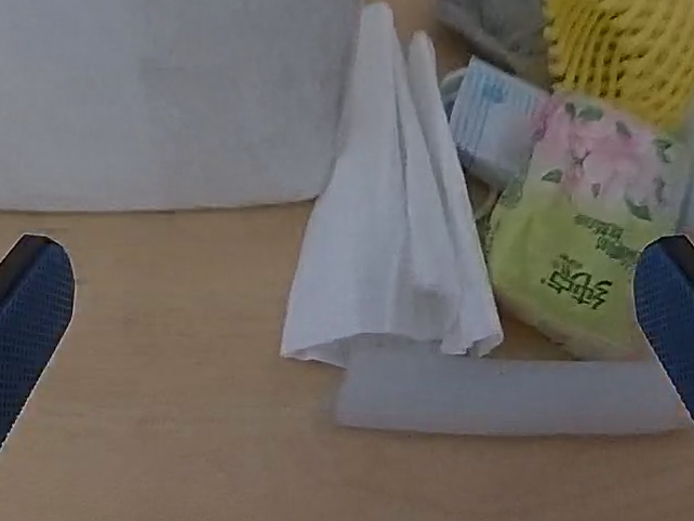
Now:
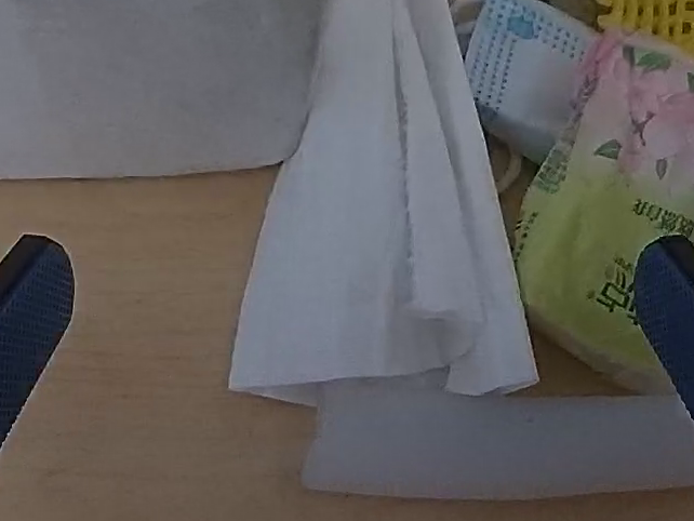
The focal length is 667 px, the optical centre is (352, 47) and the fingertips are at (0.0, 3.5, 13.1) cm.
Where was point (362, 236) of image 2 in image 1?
[375, 239]
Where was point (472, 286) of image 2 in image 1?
[454, 272]
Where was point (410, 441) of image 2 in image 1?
[414, 391]
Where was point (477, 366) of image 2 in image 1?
[459, 331]
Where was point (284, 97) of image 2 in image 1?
[319, 143]
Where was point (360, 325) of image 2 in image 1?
[375, 304]
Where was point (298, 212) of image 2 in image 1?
[329, 223]
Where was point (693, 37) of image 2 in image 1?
[624, 95]
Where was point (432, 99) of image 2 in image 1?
[424, 144]
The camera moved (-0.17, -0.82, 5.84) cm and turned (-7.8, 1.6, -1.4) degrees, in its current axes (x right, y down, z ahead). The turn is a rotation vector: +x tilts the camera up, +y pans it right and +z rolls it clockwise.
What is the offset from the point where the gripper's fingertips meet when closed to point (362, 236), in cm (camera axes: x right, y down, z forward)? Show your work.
In image 1: (375, 239)
Lens distortion: small
With the camera's turn undone = (375, 239) rotated by (7.8, -1.6, 1.4) degrees = (352, 144)
Parallax in y = 144 - 236 = -92 px
Pixels from centre = 144 - 47 = 97 px
Depth = (focal length × move down - pixels from centre × move ahead) / parallax = (667 × (-0.82) - 97 × 5.84) / (-92) = (-546.94 - 566.48) / (-92) = -1113.42 / (-92) = 12.1 cm
Right of the camera = (x - centre x) × depth / focal length = (362 - 352) × 12.1 / 667 = 0.2 cm
Down from the camera = (y - centre y) × depth / focal length = (236 - 47) × 12.1 / 667 = 3.4 cm
Offset = (right, down, depth) - fingertips = (0.2, 3.4, 12.1) - (0.0, 3.5, 13.1) = (0.2, -0.1, -1.0) cm
Between the fingers? yes
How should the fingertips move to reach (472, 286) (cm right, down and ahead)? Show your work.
In image 1: (454, 272)
Lens distortion: significant, but it mostly cancels in the depth
With the camera's turn undone = (454, 272) rotated by (7.8, -1.6, 1.4) degrees = (428, 176)
Parallax in y = 176 - 286 = -110 px
Pixels from centre = 176 - 47 = 129 px
Depth = (focal length × move down - pixels from centre × move ahead) / parallax = (667 × (-0.82) - 129 × 5.84) / (-110) = (-546.94 - 753.36) / (-110) = -1300.3 / (-110) = 11.8 cm
Right of the camera ≈ 2.3 cm
Down from the camera ≈ 4.5 cm
Offset = (right, down, depth) - fingertips = (2.3, 4.5, 11.8) - (0.0, 3.5, 13.1) = (2.3, 1.0, -1.3) cm
Between the fingers? maybe
